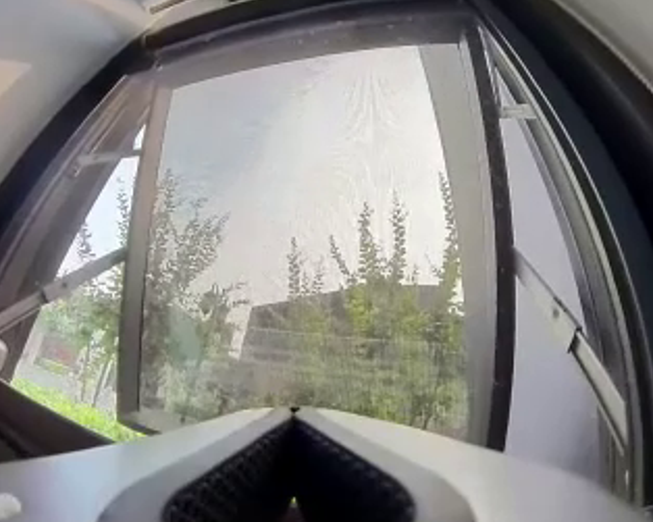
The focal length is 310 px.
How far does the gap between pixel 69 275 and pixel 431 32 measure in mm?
778

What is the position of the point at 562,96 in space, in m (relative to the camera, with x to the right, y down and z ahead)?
(0.223, -0.150, 0.242)

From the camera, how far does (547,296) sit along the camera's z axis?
1.012 feet

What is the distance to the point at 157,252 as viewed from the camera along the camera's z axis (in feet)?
1.866

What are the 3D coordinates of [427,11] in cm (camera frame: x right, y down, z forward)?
(18.9, -44.0, 46.8)

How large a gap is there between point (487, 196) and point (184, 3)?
75.5cm

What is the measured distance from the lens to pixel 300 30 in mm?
513

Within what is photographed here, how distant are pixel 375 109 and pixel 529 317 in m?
0.420

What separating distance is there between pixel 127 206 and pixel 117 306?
207 millimetres

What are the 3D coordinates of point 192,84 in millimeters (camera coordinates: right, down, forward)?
(-293, -397, 610)

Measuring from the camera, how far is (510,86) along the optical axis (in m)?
0.378

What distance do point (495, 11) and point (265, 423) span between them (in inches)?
21.52

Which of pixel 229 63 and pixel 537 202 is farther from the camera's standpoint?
pixel 229 63

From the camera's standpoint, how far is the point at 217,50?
0.552 meters

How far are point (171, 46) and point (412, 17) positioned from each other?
492 mm

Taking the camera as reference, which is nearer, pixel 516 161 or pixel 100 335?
pixel 516 161

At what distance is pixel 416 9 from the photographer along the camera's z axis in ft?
1.532

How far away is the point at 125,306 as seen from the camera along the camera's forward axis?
552 millimetres

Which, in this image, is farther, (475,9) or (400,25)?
(400,25)

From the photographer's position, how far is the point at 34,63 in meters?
0.334

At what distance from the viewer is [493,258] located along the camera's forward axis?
0.426 meters

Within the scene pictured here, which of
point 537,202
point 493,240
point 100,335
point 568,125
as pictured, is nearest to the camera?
point 568,125

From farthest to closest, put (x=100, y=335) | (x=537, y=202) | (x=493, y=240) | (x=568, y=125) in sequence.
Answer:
(x=100, y=335)
(x=493, y=240)
(x=537, y=202)
(x=568, y=125)
